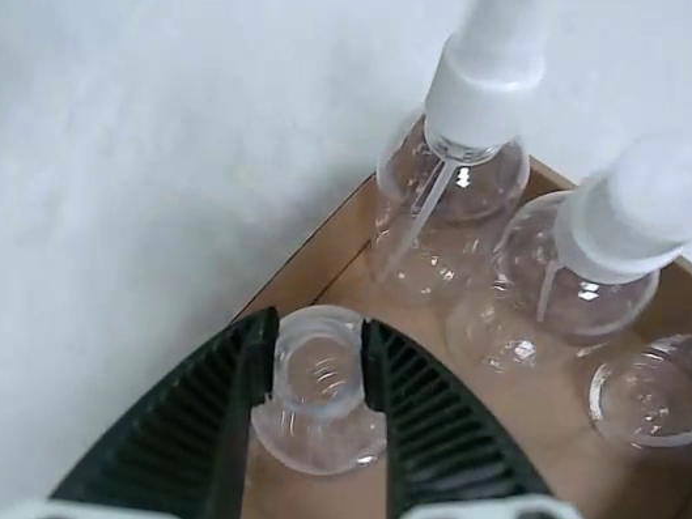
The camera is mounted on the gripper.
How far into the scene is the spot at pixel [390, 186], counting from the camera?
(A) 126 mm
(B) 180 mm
B
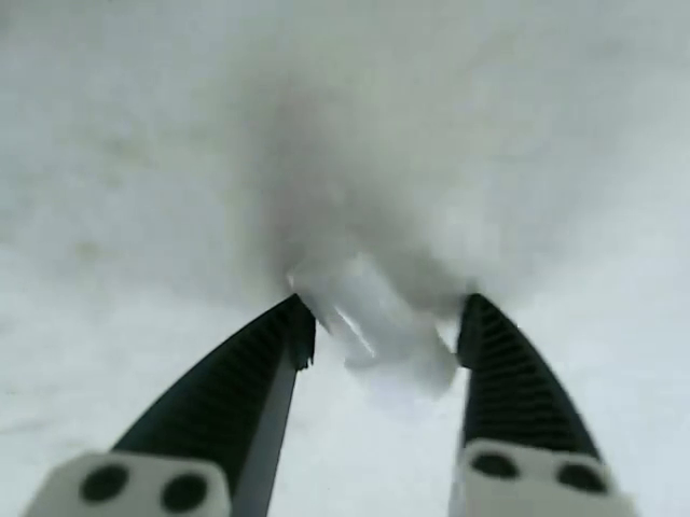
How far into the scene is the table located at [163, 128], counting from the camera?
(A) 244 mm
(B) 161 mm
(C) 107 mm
C
